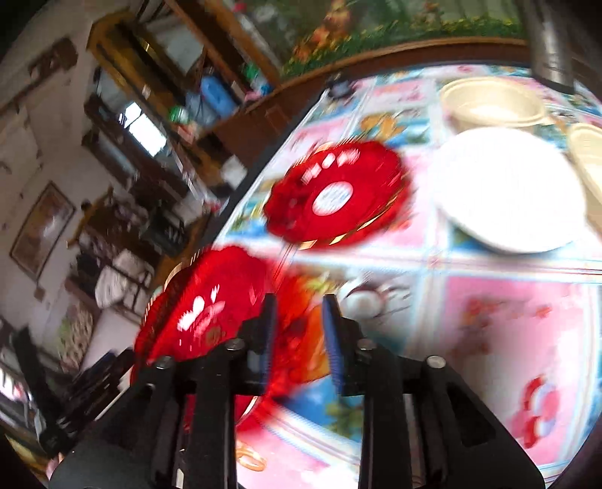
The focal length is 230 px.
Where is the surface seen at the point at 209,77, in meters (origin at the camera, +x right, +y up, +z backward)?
(-0.628, 1.194, -1.236)

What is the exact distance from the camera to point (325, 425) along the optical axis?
0.387ft

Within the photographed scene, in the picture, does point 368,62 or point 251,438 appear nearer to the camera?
point 251,438

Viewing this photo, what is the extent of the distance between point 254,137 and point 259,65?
1.682 ft

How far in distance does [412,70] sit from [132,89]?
2300mm

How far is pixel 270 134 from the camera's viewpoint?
4.619ft

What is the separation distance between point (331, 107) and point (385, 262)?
1.424 ft

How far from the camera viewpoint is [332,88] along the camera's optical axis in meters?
0.447

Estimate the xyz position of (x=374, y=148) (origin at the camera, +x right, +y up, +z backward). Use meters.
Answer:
(0.085, 0.108, -0.231)

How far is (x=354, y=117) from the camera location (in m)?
0.363

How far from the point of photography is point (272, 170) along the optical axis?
38.3cm

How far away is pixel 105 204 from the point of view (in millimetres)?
981

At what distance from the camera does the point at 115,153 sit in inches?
121.02

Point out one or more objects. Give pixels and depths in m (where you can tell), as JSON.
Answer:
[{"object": "patterned table", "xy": [508, 320]}, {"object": "large red plate", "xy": [211, 312]}, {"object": "smaller red plate", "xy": [335, 196], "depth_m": 0.255}, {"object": "white plate", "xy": [508, 192]}, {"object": "dark metal cylinder", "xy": [549, 41]}]

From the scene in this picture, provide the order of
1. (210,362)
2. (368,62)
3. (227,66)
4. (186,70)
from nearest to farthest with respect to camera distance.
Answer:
1. (210,362)
2. (368,62)
3. (227,66)
4. (186,70)

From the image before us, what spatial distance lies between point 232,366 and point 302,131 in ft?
1.495

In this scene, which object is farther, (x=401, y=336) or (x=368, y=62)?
(x=368, y=62)

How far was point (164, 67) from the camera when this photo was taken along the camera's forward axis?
1.387m
